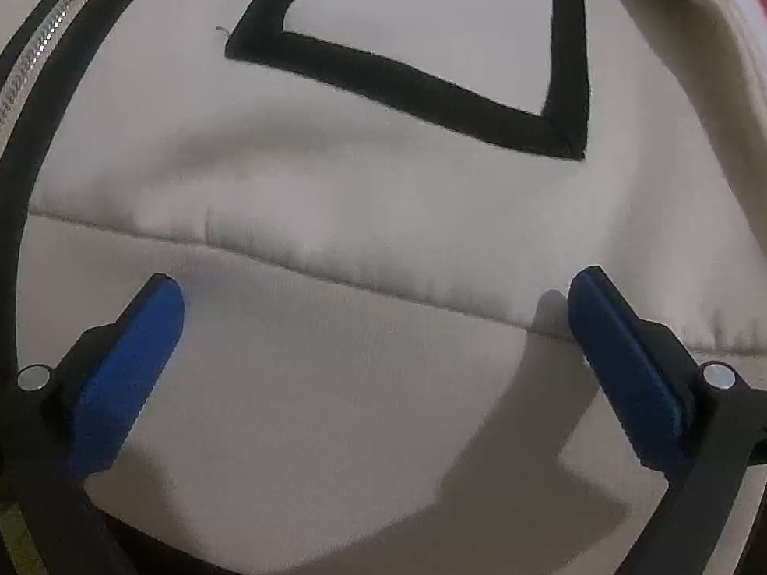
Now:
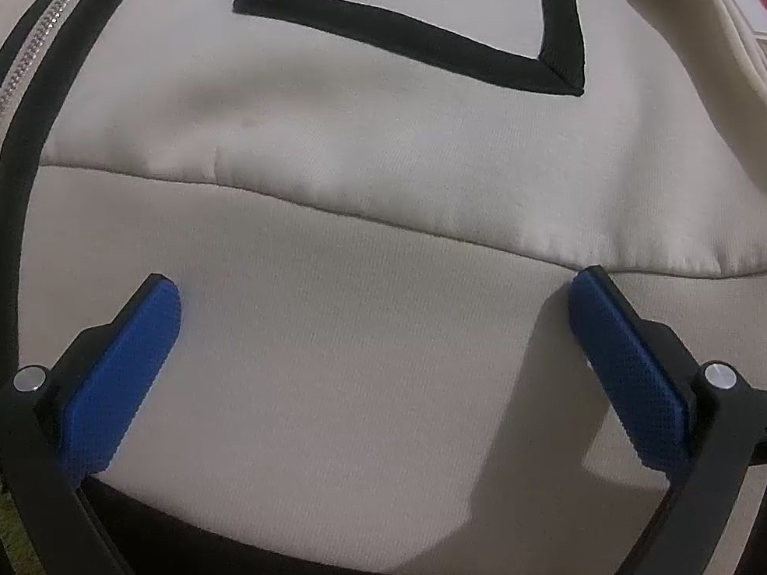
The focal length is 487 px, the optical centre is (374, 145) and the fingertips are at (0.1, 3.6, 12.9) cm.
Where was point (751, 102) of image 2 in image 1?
[765, 165]
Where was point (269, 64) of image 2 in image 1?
[262, 119]
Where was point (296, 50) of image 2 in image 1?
[290, 103]
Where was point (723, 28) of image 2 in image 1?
[742, 74]
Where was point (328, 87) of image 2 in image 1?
[323, 145]
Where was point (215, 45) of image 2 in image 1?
[205, 96]
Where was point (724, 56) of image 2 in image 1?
[741, 108]
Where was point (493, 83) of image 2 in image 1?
[492, 144]
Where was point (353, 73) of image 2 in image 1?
[348, 131]
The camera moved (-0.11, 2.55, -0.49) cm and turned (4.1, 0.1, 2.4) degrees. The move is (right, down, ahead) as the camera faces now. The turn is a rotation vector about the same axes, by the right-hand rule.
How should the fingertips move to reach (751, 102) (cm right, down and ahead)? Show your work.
In image 1: (765, 165)
Lens distortion: too large to triangulate
Depth by eye ≈ 13.7 cm
Right of the camera ≈ 13.7 cm
Down from the camera ≈ -1.6 cm
From the fingertips = (right, down, depth) - fingertips = (13.7, -1.6, 13.7) - (0.1, 3.6, 12.9) = (13.6, -5.2, 0.8) cm
Between the fingers? no
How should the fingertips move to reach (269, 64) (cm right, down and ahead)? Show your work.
In image 1: (262, 119)
Lens distortion: small
With the camera's turn undone = (262, 119) rotated by (-4.1, -0.1, -2.4) degrees = (261, 159)
Disparity in y = 159 - 64 = 95 px
Pixels from centre = 159 - 145 = 14 px
Depth = (focal length × move down - pixels from centre × move ahead) / disparity = (487 × 2.55 - 14 × (-0.49)) / 95 = (1241.85 - (-6.86)) / 95 = 1248.71 / 95 = 13.1 cm
Right of the camera = (x - centre x) × depth / focal length = (269 - 374) × 13.1 / 487 = -2.8 cm
Down from the camera = (y - centre y) × depth / focal length = (64 - 145) × 13.1 / 487 = -2.2 cm
From the fingertips = (right, down, depth) - fingertips = (-2.8, -2.2, 13.1) - (0.1, 3.6, 12.9) = (-2.9, -5.8, 0.2) cm
Between the fingers? no
